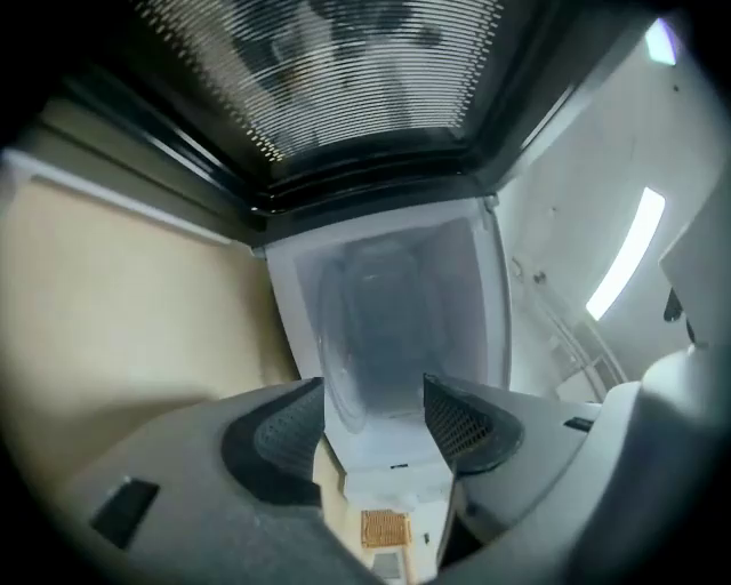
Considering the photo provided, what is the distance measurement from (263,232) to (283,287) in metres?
0.058

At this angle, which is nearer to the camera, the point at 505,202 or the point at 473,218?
the point at 473,218

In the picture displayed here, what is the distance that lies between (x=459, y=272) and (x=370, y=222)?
118 millimetres

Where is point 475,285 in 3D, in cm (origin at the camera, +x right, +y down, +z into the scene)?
(10.9, -0.6, 16.5)

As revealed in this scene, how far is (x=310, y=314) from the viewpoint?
0.167 metres

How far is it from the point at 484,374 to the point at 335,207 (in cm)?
23.6

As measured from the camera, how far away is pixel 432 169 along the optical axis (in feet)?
0.328

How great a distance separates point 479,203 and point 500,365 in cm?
17.9

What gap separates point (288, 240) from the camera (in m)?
0.152

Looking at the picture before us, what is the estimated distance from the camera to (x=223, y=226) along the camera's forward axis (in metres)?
0.098

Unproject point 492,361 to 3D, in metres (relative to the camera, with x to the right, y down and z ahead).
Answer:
(0.139, 0.081, 0.165)

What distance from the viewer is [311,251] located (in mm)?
158

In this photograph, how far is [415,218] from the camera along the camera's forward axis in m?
0.150

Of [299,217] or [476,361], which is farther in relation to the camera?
[476,361]

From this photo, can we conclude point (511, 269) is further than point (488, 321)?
Yes

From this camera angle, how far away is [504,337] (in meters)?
0.159

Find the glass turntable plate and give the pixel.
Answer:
[387, 326]

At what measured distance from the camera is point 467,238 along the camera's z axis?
157mm
